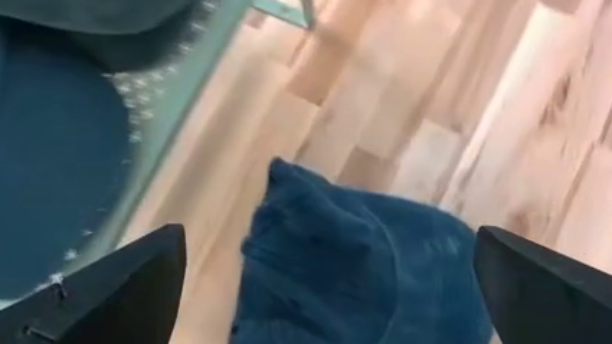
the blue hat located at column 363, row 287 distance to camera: 357 millimetres.
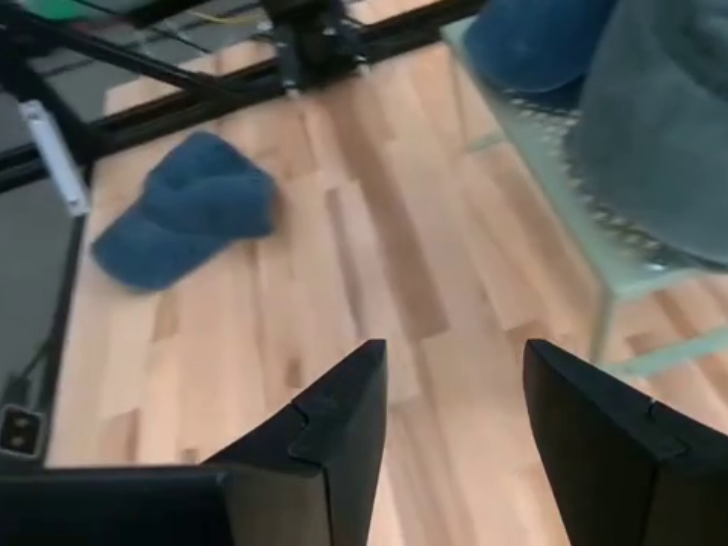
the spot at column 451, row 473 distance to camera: 379 millimetres.
